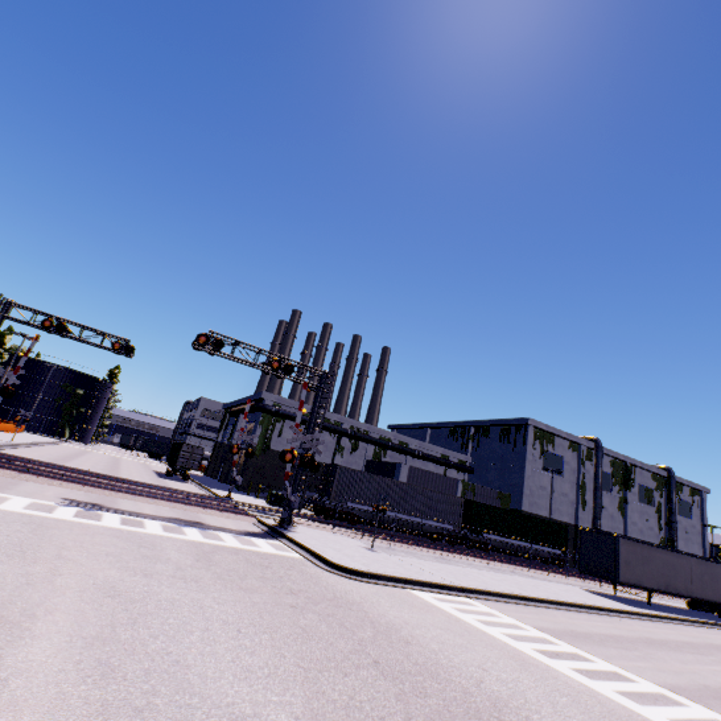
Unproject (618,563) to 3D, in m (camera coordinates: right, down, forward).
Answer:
(15.90, 12.54, 26.91)

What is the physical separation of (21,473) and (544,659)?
22067 mm

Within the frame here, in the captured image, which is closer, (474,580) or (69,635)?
(69,635)

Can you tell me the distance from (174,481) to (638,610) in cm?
3653

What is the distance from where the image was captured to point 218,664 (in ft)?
20.3

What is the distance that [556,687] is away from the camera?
879 centimetres

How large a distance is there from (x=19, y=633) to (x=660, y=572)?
114 feet

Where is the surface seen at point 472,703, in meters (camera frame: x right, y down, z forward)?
(1.78, 5.48, 7.03)

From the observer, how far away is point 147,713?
468 centimetres

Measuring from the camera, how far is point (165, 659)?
5944mm

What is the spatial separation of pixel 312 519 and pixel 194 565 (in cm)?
2001

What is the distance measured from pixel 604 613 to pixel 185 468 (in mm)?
36352

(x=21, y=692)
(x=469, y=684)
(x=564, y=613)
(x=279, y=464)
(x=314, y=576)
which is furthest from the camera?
(x=279, y=464)

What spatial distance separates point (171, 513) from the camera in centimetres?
1955

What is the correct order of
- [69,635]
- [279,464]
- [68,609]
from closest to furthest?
[69,635] < [68,609] < [279,464]

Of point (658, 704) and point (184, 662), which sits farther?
point (658, 704)

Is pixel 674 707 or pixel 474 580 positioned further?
pixel 474 580

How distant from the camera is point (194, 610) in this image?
8050 mm

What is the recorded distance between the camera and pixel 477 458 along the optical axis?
59.1 m

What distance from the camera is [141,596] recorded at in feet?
26.6

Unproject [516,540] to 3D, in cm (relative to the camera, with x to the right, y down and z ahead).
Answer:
(1399, 1621, 3883)

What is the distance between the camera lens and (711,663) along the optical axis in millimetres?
15117

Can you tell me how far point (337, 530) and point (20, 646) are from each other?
73.3 feet
